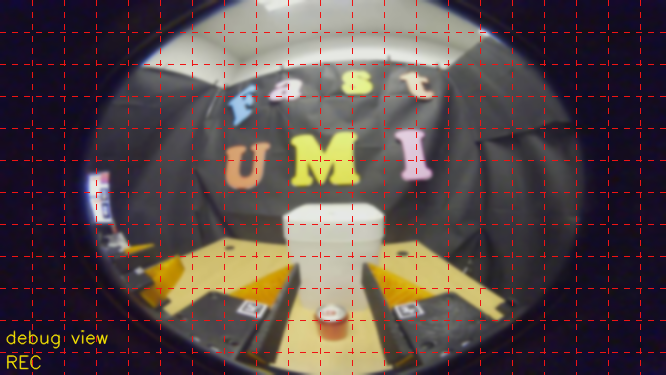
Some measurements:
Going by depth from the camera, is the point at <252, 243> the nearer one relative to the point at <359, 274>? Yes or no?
no
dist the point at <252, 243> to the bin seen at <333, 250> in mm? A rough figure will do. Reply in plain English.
In the real scene, the point at <252, 243> and the bin seen at <333, 250> are separated by 728 millimetres, point to point.
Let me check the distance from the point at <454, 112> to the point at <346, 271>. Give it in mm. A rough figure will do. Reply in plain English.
Straight-line distance, the point at <454, 112> to the point at <346, 271>: 1083 millimetres.
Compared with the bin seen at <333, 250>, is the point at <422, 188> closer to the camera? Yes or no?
no
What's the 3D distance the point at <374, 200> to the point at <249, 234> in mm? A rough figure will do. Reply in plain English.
In the real scene, the point at <374, 200> and the point at <249, 234> are separated by 737 millimetres, point to point.
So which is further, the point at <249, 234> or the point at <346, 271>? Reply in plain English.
Of the point at <249, 234> and the point at <346, 271>, the one with the larger depth is the point at <249, 234>.
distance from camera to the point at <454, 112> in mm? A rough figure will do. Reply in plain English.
The distance between the lens and the point at <454, 112> is 682 millimetres.
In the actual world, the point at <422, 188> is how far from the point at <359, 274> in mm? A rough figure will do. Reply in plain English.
Between the point at <422, 188> and the point at <359, 274>, the distance is 644 millimetres.
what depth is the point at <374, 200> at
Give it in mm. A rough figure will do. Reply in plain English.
The z-distance from the camera to the point at <374, 200> is 802 millimetres.
